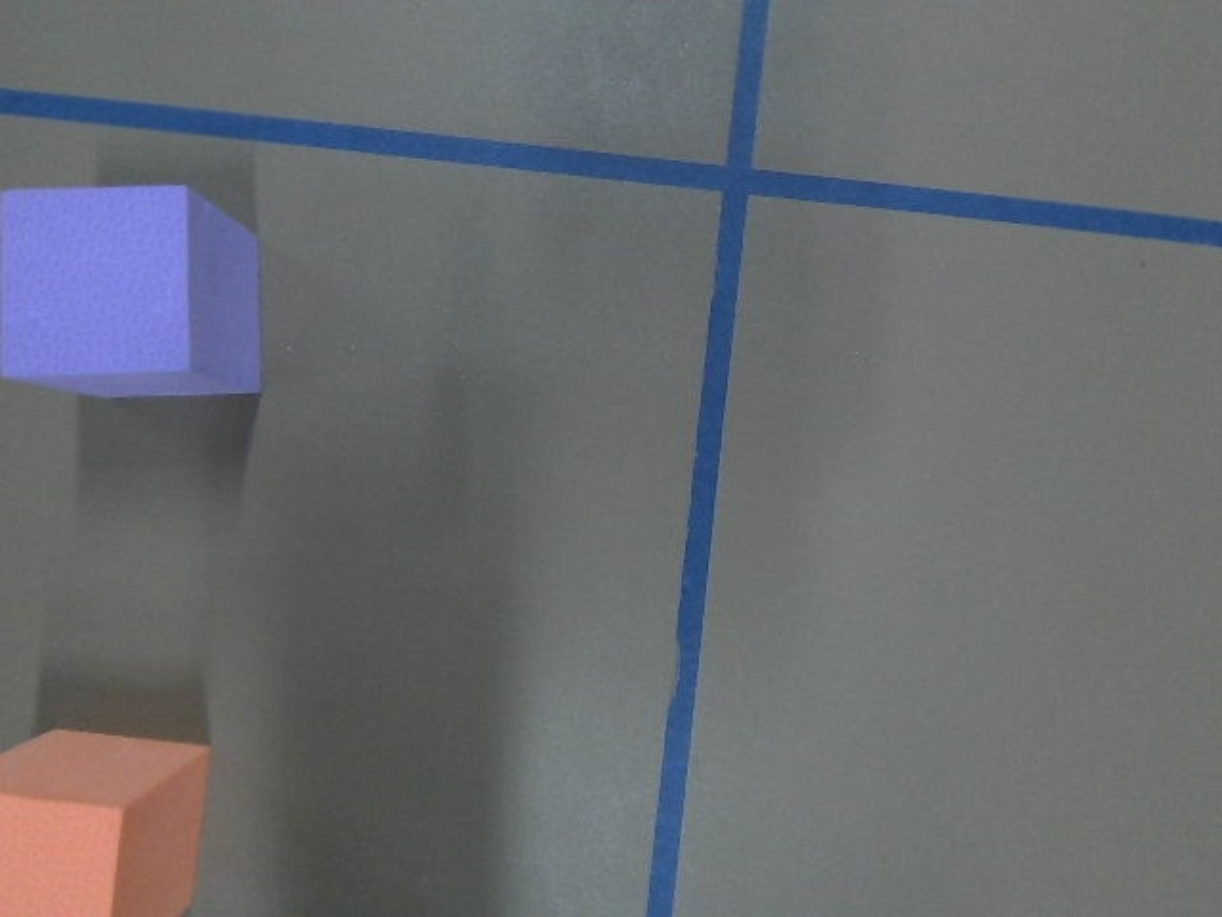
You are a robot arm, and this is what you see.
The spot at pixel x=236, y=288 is 2.1cm above the work surface.
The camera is 34.2cm above the work surface.
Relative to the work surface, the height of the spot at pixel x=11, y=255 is 5.8cm.
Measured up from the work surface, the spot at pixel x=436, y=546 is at 0.0cm.
